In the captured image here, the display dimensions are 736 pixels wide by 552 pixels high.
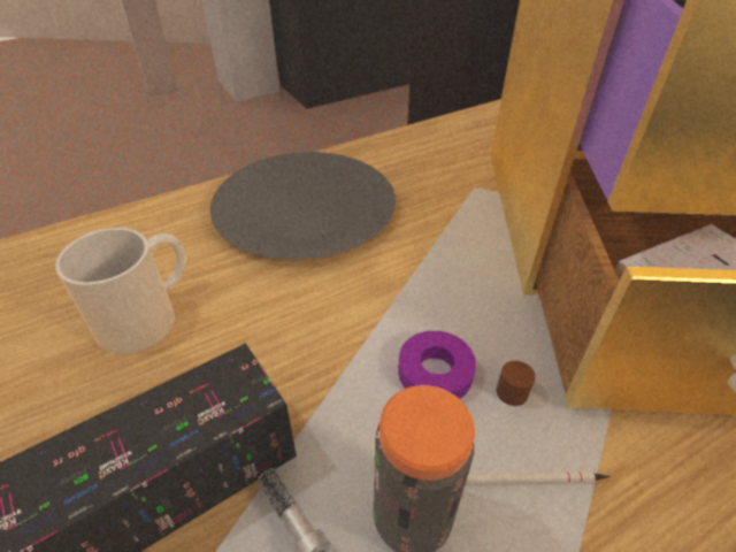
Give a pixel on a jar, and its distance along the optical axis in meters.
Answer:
(421,467), 0.277 meters

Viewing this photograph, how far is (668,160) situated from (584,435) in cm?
23.5

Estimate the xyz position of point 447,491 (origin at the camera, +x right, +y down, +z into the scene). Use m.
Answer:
(0.046, 0.125, 0.294)

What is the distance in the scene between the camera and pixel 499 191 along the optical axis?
27.64 inches

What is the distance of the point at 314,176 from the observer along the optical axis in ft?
2.383

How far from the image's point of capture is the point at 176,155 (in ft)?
8.305

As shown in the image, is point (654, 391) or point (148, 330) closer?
point (654, 391)

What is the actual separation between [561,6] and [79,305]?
0.517 meters

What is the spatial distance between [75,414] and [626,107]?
20.20 inches

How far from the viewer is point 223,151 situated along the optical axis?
256.5cm

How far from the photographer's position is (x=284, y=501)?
37.7cm

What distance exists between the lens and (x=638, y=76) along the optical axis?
344 millimetres

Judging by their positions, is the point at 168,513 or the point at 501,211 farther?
the point at 501,211

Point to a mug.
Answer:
[125,298]

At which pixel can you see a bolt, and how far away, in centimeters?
(292, 514), 36.9 centimeters

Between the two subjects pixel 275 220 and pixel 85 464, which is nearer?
pixel 85 464

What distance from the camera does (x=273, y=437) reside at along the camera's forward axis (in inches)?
15.09

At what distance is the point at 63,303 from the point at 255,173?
29.6 centimetres

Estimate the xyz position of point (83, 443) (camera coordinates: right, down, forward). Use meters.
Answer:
(-0.193, 0.113, 0.344)

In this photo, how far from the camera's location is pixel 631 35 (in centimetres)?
35.6
